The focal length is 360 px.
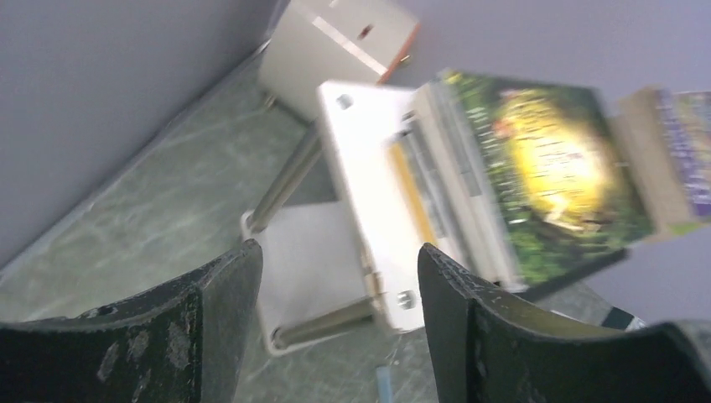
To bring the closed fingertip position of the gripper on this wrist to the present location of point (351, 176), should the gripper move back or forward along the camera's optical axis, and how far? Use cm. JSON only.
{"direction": "forward", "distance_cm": 11.1}

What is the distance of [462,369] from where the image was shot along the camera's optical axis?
89mm

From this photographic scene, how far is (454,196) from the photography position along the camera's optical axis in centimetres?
24.6

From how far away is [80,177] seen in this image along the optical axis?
1.483 ft

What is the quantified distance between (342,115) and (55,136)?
0.307 metres

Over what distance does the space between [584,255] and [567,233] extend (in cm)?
2.1

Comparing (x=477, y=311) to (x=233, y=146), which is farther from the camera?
(x=233, y=146)

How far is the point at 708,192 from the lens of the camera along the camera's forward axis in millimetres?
347

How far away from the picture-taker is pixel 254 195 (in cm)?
60.3

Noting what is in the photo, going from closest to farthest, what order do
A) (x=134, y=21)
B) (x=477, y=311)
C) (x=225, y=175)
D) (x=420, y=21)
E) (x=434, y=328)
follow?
1. (x=477, y=311)
2. (x=434, y=328)
3. (x=134, y=21)
4. (x=225, y=175)
5. (x=420, y=21)

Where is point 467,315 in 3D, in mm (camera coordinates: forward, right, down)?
(85, 27, 26)

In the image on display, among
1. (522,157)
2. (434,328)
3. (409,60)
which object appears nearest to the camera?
(434,328)

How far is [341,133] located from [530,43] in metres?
0.487

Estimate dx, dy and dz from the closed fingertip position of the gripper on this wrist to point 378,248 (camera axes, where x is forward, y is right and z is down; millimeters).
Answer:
(98, 22, 13)

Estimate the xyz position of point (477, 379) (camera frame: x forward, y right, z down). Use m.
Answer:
(0.078, 0.027, 0.038)

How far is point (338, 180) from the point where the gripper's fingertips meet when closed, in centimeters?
12.2

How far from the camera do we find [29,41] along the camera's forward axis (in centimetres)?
27.2

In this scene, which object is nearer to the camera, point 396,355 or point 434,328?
point 434,328

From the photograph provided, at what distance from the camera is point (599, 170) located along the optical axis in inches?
12.03

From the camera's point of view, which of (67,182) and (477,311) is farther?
(67,182)

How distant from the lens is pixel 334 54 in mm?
518

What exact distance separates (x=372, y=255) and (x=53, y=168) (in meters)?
0.381

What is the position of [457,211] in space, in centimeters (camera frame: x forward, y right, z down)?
(24.5, 7.0, 0.6)

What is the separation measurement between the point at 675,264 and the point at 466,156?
85.5cm

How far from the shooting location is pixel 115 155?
0.498 m

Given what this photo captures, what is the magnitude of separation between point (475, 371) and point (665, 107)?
403 mm

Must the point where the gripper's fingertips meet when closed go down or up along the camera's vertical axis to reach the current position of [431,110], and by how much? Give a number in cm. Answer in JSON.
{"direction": "up", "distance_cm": 8.4}
